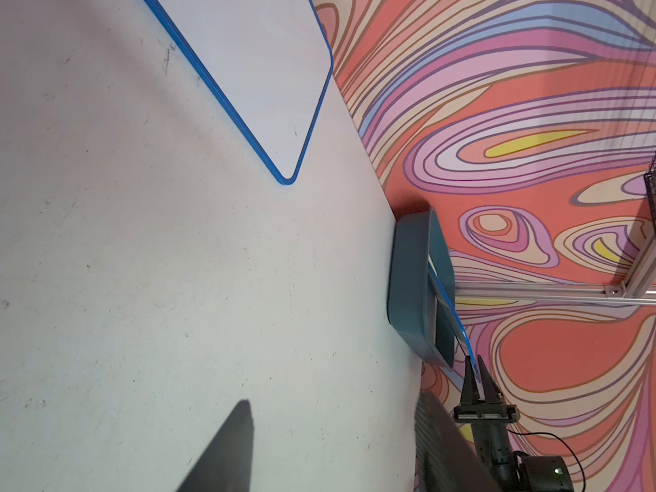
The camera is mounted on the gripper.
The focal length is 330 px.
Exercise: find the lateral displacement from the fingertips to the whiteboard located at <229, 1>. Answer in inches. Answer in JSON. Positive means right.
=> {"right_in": -3.0}
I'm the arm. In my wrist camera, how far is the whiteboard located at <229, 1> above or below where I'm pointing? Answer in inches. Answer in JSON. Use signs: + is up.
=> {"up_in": 5.0}
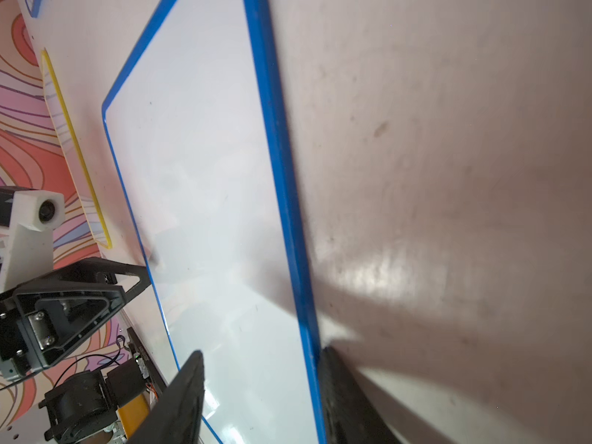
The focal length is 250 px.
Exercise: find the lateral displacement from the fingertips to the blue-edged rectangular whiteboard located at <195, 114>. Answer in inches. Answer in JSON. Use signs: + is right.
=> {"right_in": -1.2}
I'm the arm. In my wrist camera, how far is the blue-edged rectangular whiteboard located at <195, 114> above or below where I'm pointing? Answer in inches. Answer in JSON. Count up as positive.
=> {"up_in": 3.1}
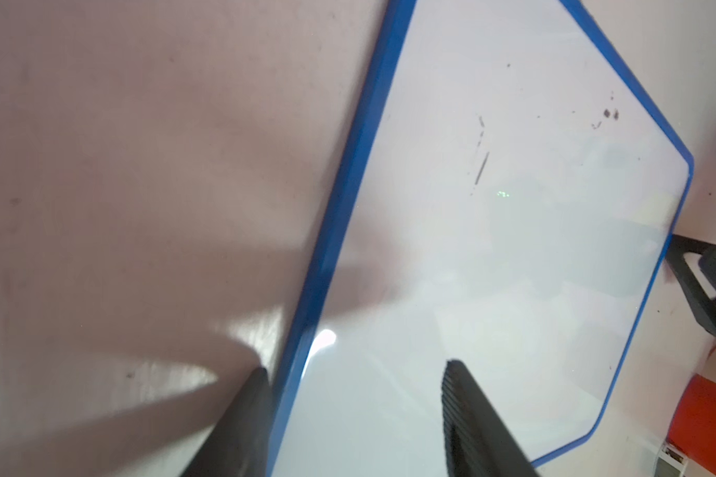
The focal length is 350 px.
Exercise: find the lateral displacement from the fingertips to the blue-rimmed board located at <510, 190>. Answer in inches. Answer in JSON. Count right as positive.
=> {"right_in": 2.6}
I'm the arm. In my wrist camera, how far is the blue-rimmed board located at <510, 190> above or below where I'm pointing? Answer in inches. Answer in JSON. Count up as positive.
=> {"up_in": 1.0}
